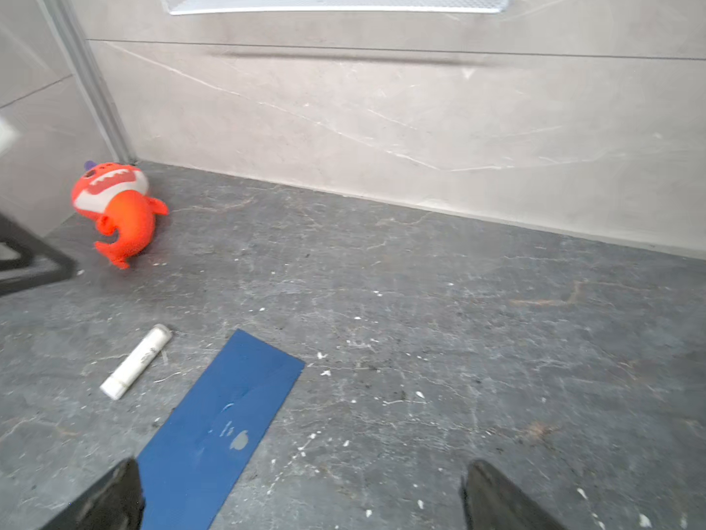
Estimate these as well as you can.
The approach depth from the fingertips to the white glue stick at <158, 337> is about 30.8 cm.
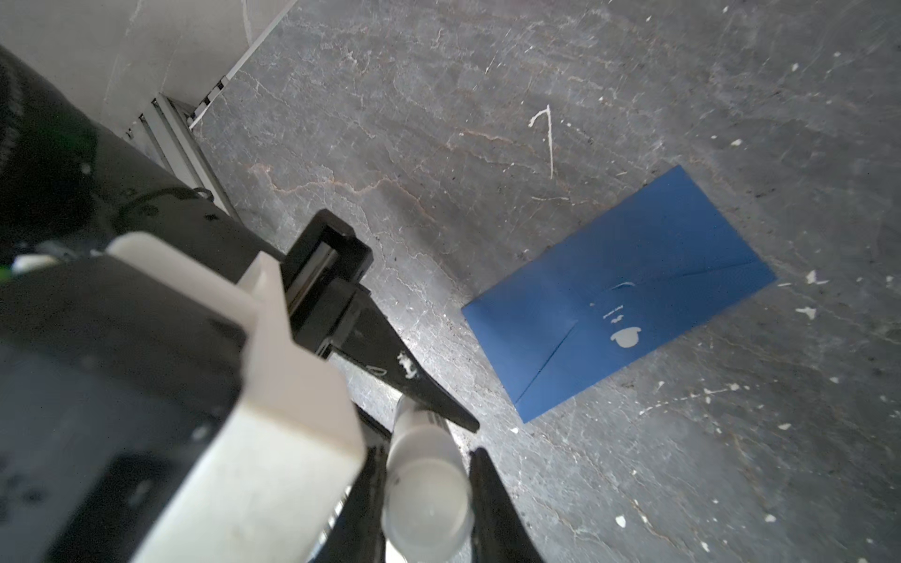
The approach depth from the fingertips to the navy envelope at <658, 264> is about 17.7 cm.
